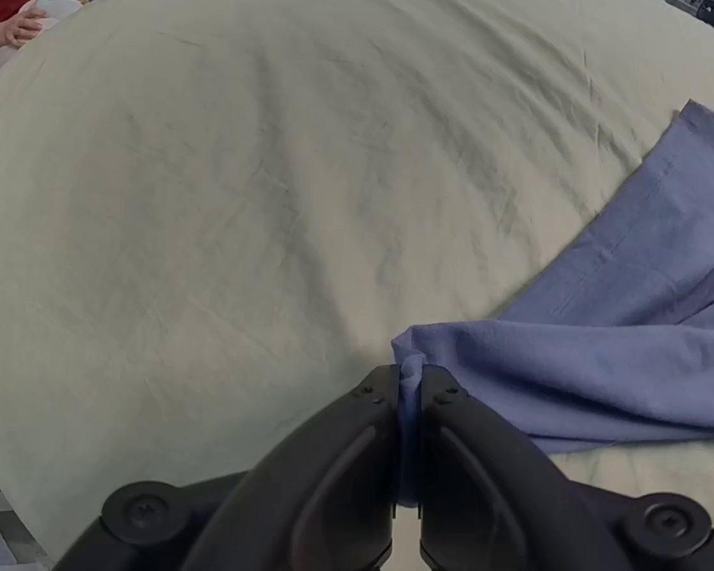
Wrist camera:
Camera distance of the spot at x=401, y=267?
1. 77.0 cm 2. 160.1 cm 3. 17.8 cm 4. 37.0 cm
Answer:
3. 17.8 cm
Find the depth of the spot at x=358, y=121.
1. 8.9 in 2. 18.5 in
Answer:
1. 8.9 in
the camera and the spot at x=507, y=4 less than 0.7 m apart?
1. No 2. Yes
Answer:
2. Yes
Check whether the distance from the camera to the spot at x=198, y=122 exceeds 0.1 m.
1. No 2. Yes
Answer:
2. Yes
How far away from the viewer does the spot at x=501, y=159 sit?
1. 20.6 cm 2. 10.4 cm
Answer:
1. 20.6 cm
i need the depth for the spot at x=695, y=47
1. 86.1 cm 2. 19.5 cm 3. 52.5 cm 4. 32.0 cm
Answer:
4. 32.0 cm
